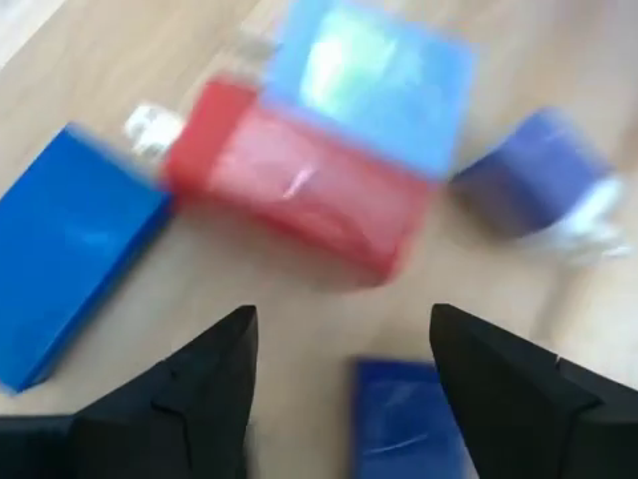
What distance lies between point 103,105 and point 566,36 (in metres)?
0.17

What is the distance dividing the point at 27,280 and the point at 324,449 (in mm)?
94

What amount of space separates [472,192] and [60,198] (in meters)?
0.12

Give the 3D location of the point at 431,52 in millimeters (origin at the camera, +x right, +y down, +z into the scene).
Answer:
(31, -52, 122)

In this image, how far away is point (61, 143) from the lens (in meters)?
0.11

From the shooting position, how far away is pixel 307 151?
111 millimetres

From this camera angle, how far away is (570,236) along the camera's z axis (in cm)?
12.8

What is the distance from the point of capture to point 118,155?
0.419 ft

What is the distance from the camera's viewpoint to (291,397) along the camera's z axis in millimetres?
128

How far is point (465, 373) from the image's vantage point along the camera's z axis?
0.09 meters

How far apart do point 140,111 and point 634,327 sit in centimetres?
18.5

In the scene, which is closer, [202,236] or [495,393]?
[495,393]

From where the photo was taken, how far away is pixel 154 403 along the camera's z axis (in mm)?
59

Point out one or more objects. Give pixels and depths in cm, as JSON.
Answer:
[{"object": "dark blue flat block", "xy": [41, 260], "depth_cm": 10.3}, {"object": "light blue block", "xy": [372, 77], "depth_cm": 11.8}, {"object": "red block", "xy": [298, 196], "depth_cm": 10.9}]

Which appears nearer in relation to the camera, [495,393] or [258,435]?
[495,393]

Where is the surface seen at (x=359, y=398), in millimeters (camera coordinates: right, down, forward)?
(12, 45, 123)

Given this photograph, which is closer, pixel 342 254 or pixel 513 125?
pixel 342 254

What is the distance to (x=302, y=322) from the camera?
13.2 centimetres
